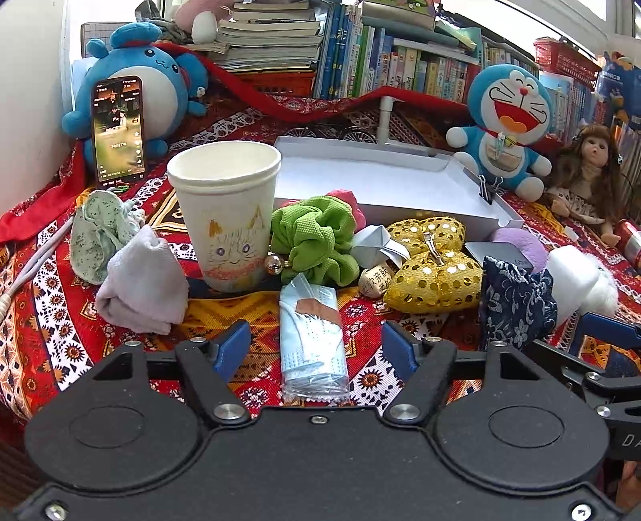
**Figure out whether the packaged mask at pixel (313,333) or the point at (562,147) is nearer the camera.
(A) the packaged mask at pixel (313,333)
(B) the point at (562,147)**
A

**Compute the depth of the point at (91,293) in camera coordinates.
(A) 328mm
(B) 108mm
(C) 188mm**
C

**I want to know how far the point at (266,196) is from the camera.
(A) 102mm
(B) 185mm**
B

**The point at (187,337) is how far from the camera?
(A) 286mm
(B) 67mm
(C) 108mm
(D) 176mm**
D

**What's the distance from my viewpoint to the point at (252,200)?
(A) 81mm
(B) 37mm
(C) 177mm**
C

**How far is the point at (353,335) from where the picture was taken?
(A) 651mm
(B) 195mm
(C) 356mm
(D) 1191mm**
B

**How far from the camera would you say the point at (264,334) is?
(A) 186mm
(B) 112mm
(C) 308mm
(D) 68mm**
A

